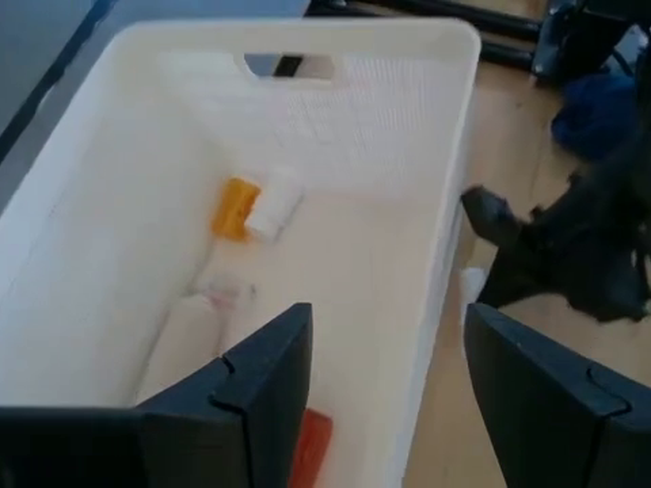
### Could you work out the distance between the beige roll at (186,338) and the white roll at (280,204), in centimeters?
17.1 cm.

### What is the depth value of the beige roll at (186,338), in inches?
16.7 in.

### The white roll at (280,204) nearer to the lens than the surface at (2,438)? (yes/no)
No.

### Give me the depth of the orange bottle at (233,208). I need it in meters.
0.491 m.

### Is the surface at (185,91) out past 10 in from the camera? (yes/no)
Yes.

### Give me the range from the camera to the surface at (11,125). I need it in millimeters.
1660 mm.

